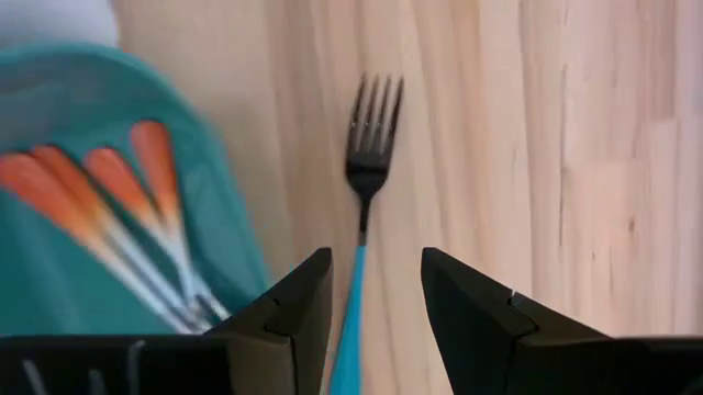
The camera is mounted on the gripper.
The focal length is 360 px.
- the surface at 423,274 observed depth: 0.106 m
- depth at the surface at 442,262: 0.093 m
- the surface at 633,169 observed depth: 0.219 m
